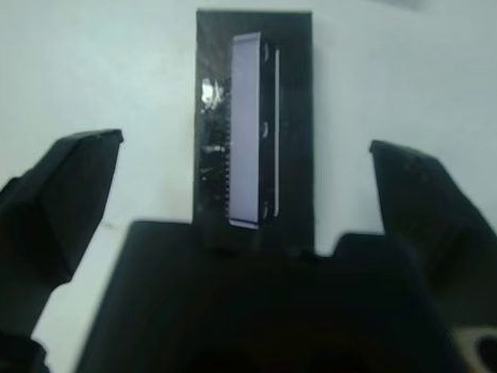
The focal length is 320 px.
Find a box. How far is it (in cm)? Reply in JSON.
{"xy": [253, 198], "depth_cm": 14.4}
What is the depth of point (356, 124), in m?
0.17
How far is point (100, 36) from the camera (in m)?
0.17
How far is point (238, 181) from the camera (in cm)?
14.5
